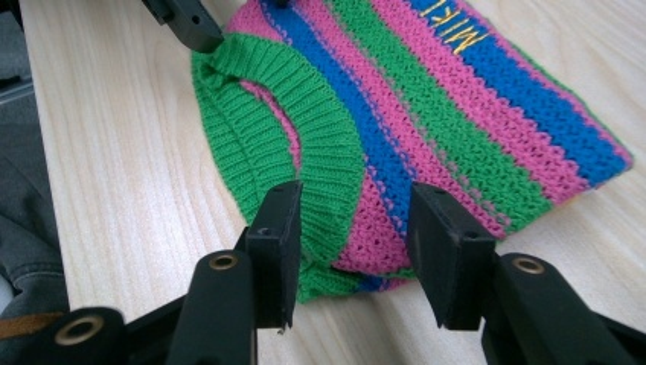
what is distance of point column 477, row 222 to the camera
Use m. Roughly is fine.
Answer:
Looks like 0.07 meters.
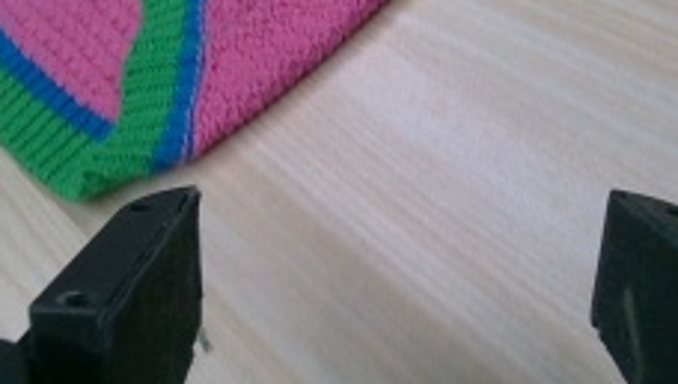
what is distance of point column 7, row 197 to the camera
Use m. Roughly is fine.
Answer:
Looks like 0.18 meters.
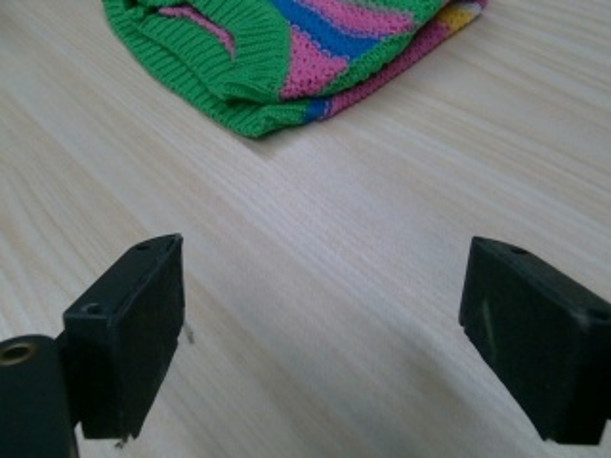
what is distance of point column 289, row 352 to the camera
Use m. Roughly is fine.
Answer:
Looks like 0.12 meters.
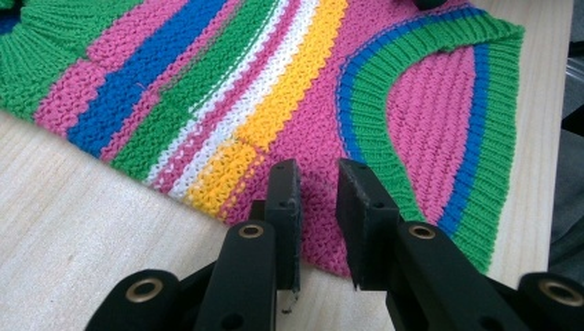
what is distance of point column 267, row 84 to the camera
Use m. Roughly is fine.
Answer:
Looks like 0.11 meters.
